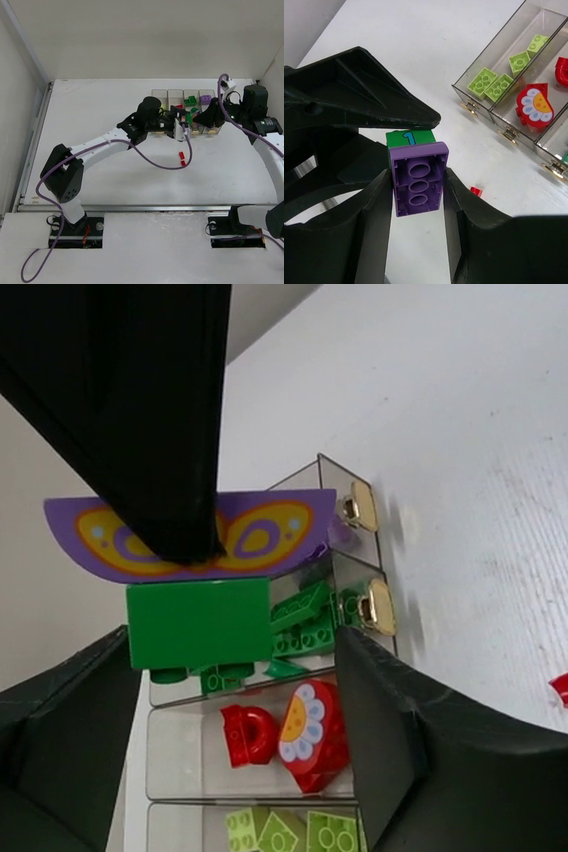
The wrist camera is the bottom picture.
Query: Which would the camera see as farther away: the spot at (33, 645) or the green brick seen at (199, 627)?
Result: The spot at (33, 645)
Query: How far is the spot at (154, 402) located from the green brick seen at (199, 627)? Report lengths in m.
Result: 0.047 m
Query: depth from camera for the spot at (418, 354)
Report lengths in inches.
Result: 17.0 in
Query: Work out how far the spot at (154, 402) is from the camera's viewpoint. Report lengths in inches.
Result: 3.7 in
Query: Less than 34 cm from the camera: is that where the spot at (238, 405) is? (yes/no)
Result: No
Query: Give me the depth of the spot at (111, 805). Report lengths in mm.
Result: 119 mm
